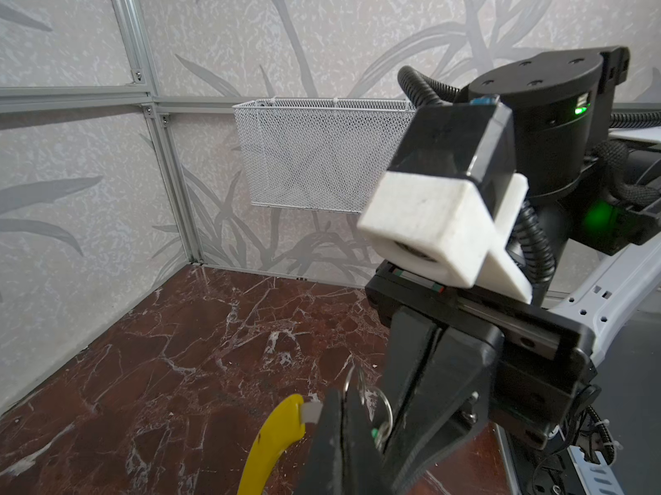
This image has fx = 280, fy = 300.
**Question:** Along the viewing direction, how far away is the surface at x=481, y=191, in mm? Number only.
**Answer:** 70

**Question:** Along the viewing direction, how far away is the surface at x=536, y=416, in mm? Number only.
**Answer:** 127

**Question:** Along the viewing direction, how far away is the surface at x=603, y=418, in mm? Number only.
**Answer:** 389

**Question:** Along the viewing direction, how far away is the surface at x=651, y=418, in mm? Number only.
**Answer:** 386

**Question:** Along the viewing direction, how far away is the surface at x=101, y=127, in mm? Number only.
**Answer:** 564

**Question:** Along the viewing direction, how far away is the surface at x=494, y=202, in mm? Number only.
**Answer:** 78

